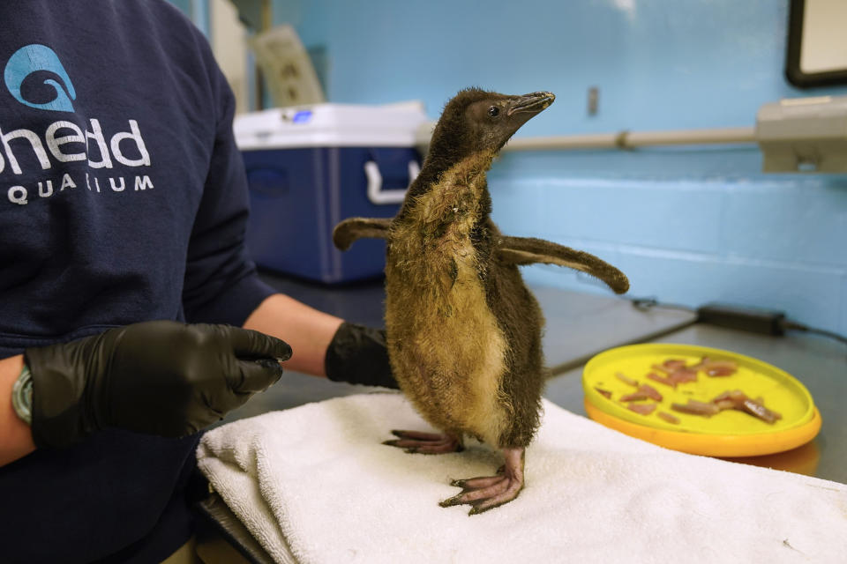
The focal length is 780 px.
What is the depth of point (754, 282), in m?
1.086
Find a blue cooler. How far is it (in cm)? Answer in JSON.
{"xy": [325, 183], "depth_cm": 131.4}
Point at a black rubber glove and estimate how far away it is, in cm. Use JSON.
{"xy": [148, 379], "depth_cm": 56.7}
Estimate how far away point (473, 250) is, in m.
0.607
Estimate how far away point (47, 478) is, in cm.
60.2
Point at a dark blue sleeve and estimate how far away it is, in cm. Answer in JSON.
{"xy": [222, 229], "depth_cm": 79.0}
